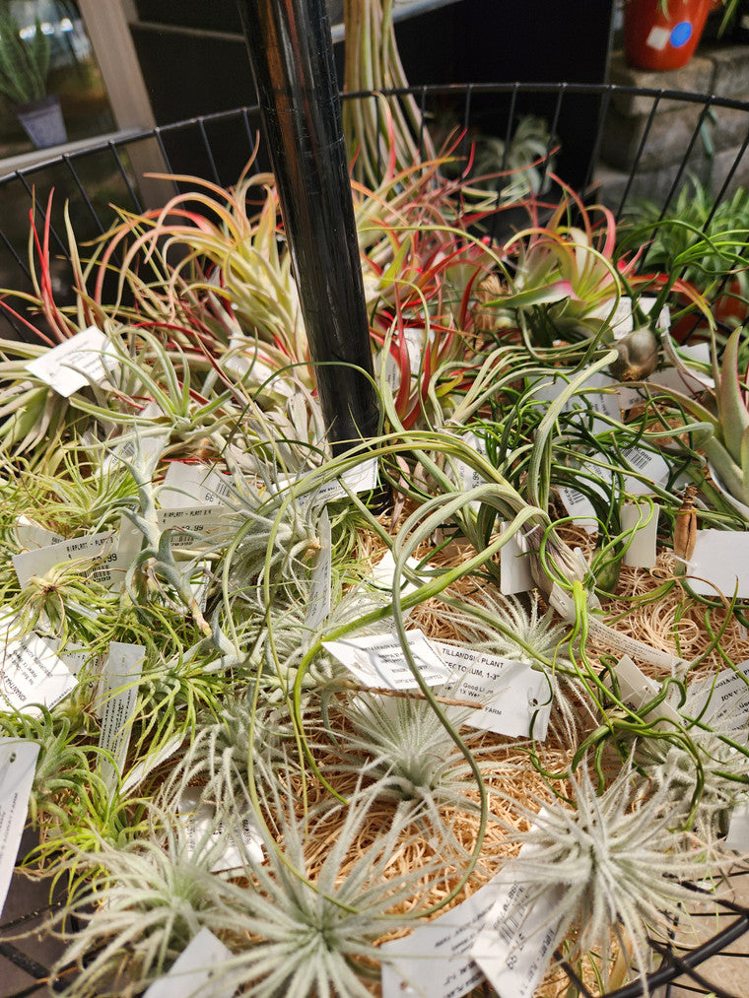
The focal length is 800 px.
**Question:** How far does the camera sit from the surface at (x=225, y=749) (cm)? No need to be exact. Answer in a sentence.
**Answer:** The distance from the camera to the surface at (x=225, y=749) is 35 cm.

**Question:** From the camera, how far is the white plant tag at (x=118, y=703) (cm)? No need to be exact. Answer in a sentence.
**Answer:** In camera coordinates, the white plant tag at (x=118, y=703) has a depth of 35 cm.

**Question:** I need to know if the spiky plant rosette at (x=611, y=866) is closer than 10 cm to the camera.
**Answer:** no

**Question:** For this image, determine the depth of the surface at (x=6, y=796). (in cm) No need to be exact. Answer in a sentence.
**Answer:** Relative to the camera, the surface at (x=6, y=796) sits at a depth of 33 cm.

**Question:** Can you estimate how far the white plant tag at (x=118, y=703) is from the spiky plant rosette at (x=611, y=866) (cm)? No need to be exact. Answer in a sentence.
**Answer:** The real-world distance between the spiky plant rosette at (x=611, y=866) and the white plant tag at (x=118, y=703) is approximately 21 cm.

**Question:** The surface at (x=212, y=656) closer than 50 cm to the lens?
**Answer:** yes

